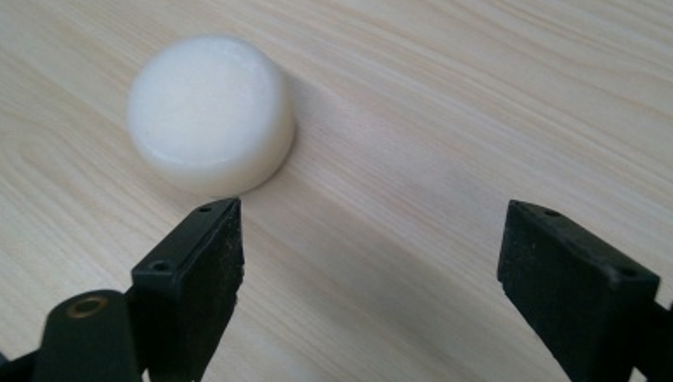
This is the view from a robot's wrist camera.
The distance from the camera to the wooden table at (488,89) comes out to 0.180 m.
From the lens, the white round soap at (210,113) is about 0.143 m away.
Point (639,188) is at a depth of 0.163 m.
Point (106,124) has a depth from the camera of 0.186 m.
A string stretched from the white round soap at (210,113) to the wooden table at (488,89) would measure 0.127 m.
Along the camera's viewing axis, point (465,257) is 0.159 m out.
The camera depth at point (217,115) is 0.143 m.
